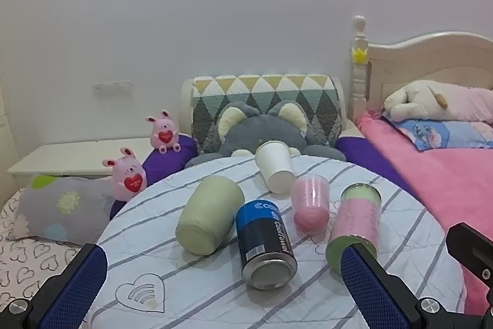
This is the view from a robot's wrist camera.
Q1. How much distance separates the camera from the grey plush cat near (244, 128)?
A: 54.1 centimetres B: 219.1 centimetres C: 441.0 centimetres D: 108.9 centimetres
A1. D: 108.9 centimetres

Q2. What is the maximum extent of the pink plastic cup near (310, 190)?
A: 9.1 centimetres B: 18.1 centimetres
A2. A: 9.1 centimetres

Q3. ok so the pink plastic cup near (310, 190) and the heart motif near (145, 294), which one is further away from the camera in this shot
A: the heart motif B: the pink plastic cup
A3. B: the pink plastic cup

